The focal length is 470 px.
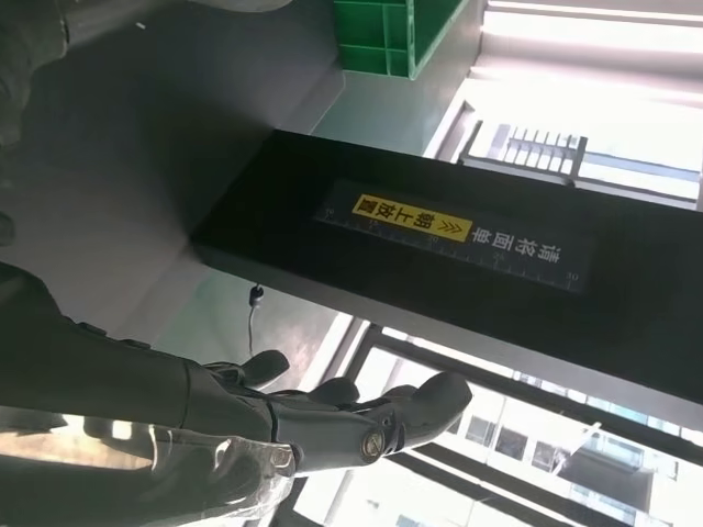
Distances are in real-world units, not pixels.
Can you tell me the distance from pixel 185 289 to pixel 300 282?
0.100 metres

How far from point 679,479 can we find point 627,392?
2.034 meters

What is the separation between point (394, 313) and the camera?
0.308 metres

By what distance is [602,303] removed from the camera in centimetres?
28.0

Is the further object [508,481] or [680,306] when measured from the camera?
[508,481]

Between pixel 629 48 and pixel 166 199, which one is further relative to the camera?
pixel 629 48

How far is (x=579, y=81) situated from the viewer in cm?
231.9

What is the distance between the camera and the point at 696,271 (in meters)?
0.282

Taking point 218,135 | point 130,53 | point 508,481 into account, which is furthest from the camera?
point 508,481

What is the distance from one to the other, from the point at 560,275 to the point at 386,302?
0.109 metres

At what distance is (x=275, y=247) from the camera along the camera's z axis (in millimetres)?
342

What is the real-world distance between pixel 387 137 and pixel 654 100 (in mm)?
2065

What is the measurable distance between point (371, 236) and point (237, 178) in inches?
5.12

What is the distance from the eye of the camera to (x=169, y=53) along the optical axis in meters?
0.288

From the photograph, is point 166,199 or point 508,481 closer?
point 166,199

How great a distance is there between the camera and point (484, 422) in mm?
2063

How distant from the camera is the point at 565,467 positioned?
1.914 m

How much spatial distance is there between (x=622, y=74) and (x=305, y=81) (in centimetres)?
231.5

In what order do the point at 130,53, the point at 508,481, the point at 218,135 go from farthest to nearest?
the point at 508,481 > the point at 218,135 > the point at 130,53

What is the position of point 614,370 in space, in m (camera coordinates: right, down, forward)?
(0.143, 0.058, 0.258)

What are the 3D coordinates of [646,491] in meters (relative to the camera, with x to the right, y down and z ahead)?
(1.127, 0.872, 1.806)

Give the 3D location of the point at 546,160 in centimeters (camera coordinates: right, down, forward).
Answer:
(111.4, -58.7, 273.1)

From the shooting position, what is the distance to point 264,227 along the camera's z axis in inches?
13.91
